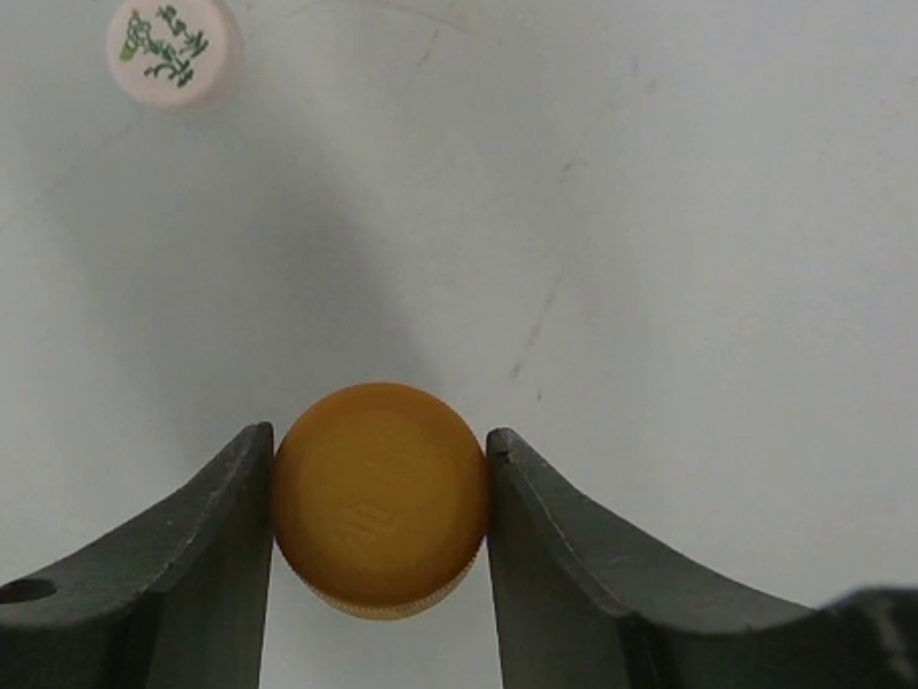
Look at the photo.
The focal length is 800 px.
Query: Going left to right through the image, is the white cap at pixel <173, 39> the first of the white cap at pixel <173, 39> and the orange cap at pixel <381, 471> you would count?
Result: yes
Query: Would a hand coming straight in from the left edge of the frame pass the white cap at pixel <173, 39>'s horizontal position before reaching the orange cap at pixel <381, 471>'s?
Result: yes
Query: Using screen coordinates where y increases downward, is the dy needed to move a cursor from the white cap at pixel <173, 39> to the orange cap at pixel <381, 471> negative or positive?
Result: positive
